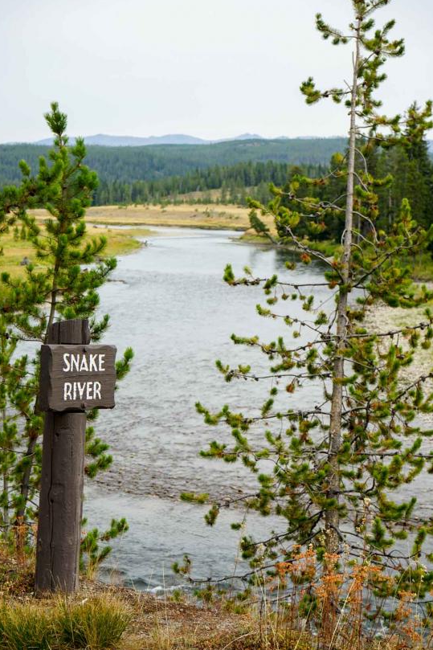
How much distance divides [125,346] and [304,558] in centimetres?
2305

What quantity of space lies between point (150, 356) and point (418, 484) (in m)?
13.8

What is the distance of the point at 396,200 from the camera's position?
65.0 meters

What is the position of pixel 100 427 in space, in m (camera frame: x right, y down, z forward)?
(-3.14, 2.75, 19.73)

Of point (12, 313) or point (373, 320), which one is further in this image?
point (373, 320)

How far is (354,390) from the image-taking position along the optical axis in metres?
9.27

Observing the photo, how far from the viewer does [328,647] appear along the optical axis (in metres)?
5.30

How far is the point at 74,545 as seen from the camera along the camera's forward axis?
232 inches

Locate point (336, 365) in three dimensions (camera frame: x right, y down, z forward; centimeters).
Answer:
(144, 48, 879)

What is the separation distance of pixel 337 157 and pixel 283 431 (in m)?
11.4

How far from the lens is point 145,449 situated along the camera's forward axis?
59.7 ft

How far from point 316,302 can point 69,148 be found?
3265cm

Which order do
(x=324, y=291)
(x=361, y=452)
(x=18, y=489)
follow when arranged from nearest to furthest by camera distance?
(x=361, y=452)
(x=18, y=489)
(x=324, y=291)

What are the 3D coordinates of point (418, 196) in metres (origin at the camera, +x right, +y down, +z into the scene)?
(16.19, -10.27, 58.59)

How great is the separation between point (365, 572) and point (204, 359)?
22383 mm

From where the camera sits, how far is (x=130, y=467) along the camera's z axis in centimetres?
1702

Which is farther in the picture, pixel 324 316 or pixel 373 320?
pixel 373 320

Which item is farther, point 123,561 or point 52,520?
point 123,561

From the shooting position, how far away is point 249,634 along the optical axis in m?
5.43

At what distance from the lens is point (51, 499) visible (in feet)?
19.2

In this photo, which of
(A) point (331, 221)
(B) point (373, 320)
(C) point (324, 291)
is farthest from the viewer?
(A) point (331, 221)

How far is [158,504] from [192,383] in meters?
9.22

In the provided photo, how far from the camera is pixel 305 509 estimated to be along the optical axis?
28.8 feet
